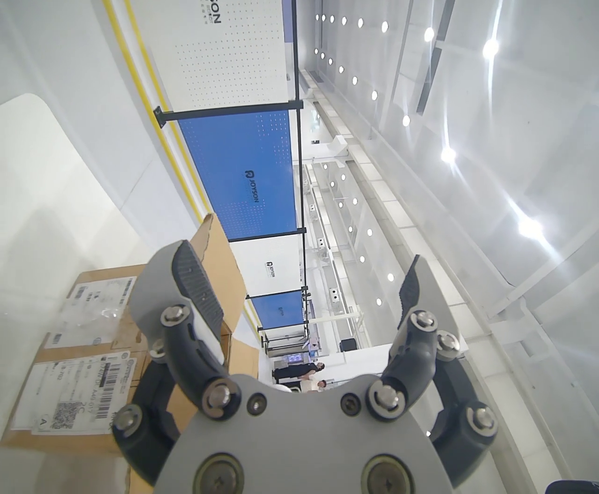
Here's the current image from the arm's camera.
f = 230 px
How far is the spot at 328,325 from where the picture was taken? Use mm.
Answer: roughly 6753mm
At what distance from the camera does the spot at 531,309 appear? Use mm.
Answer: roughly 3751mm
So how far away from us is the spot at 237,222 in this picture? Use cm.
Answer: roughly 259.5cm
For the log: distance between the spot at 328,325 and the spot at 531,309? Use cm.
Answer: roughly 467.7cm
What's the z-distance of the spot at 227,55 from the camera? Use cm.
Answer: roughly 153.7cm
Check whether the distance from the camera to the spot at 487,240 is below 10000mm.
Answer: yes
